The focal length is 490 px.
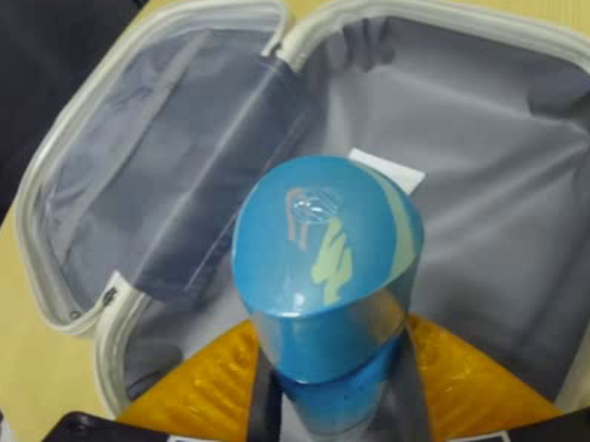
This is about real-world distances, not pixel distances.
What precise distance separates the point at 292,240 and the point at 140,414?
0.187ft

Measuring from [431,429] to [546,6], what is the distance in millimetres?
360

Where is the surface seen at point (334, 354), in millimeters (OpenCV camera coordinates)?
(8, 31, 95)

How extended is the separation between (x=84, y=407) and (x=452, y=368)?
0.326m

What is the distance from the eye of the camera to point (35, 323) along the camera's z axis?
41.0cm

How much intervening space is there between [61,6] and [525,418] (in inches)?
32.31

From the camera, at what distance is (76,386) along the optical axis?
13.61 inches

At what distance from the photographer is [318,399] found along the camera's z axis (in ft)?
0.387

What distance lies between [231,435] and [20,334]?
0.422 m

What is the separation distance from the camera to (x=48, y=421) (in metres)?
0.342

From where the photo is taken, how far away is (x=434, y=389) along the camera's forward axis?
10.3 cm

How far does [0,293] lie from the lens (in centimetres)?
46.2

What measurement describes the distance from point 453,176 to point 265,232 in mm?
211

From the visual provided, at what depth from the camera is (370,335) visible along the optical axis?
0.312ft

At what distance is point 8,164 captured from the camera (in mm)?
963

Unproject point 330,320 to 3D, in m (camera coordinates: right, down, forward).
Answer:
(0.006, 0.020, 0.084)

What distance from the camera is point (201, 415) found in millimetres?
96

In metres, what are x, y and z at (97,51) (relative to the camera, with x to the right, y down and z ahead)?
(-0.339, -0.314, 0.734)
